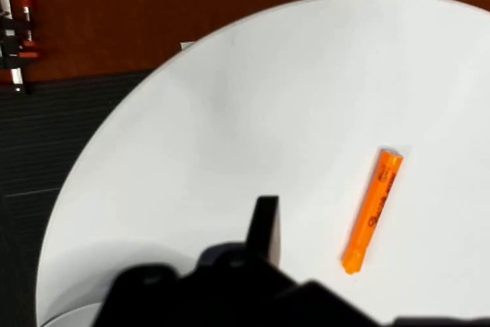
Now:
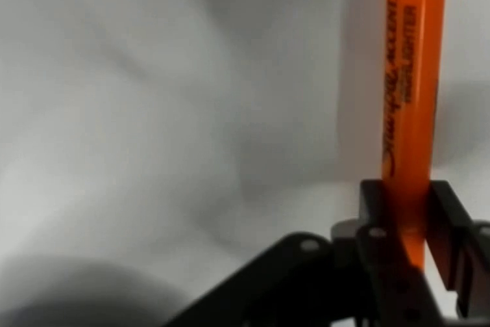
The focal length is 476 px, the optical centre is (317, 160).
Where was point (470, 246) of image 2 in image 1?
on the gripper
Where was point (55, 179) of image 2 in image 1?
[190, 214]
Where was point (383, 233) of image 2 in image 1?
on the gripper
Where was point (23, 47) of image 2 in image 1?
[210, 160]
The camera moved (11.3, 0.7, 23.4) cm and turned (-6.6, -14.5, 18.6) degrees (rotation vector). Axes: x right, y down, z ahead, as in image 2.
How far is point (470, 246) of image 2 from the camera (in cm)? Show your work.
Same point in image 1: it moves with the camera, so can't triangulate
Depth ≈ 12.2 cm
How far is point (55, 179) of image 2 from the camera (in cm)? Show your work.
Same point in image 1: (190, 214)
Lens distortion: small
Without the rotation = (190, 214) rotated by (6.6, 14.5, -18.6) degrees = (326, 176)
Shift in x = 326 - 55 = 271 px
Pixels from centre = 326 - 317 = 9 px
Depth = (focal length * move right - pixels from centre * move ahead) / shift = (476 * 11.3 - 9 * 23.4) / 271 = (5378.8 - 210.6) / 271 = 5168.2 / 271 = 19.1 cm
